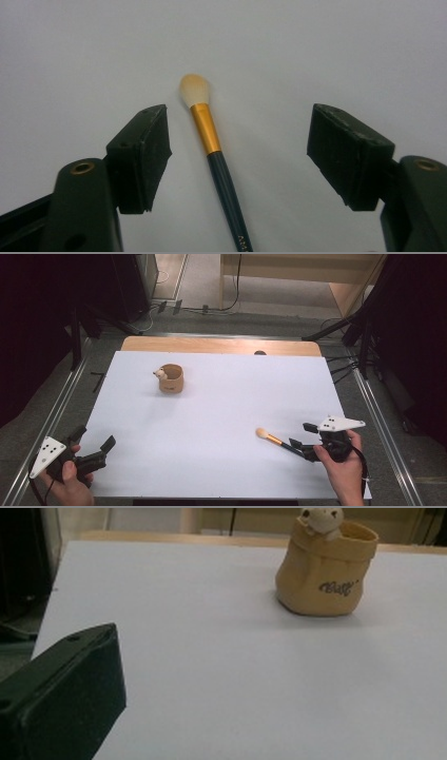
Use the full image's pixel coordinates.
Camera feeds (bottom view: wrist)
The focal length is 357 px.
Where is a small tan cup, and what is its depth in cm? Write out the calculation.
Position in the image: (325, 570)
Edges: (309, 614), (343, 512)
Apparent size = sqrt((343 - 309)**2 + (614 - 512)**2) = 108 px
True size ~ 9.4 cm
Distance from the camera = focal length * true size / apparent size = 357 * 9.4 / 108 = 31.1 cm
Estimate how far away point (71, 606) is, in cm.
29.4
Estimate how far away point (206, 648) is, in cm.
27.4
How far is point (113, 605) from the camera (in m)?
0.305
